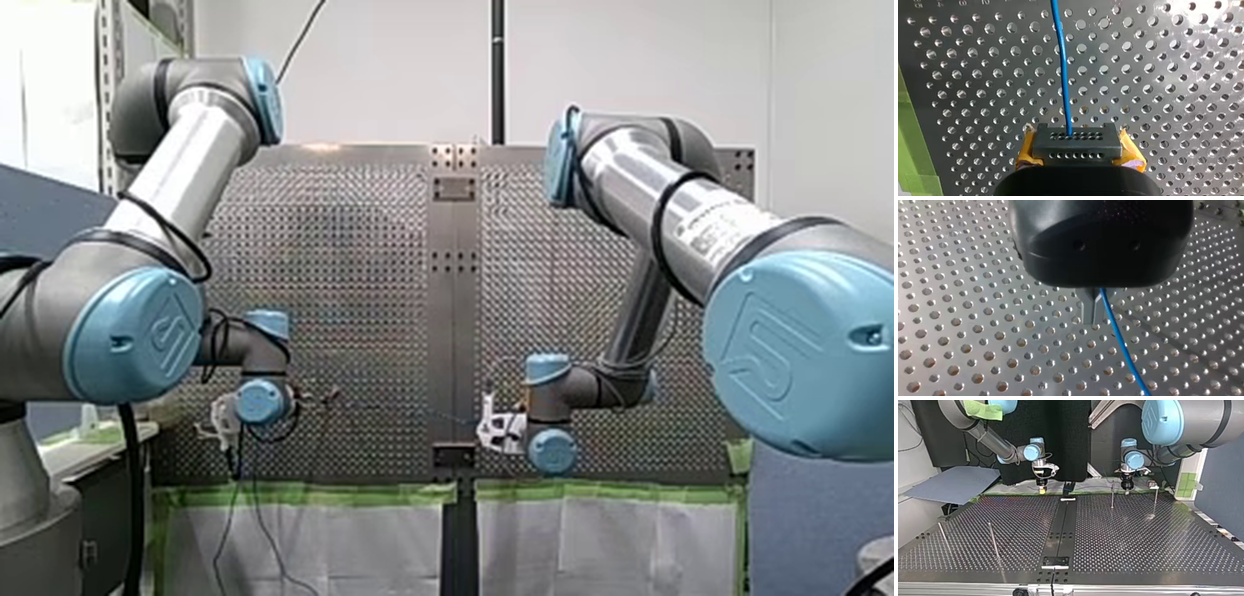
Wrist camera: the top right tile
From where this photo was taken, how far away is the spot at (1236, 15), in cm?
20.1 cm
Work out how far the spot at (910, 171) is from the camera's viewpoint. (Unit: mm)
288 mm
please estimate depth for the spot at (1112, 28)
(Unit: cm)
21.0 cm
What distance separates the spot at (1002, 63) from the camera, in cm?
22.9 cm
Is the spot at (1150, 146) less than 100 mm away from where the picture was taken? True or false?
false
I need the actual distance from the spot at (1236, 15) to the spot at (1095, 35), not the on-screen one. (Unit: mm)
116 mm
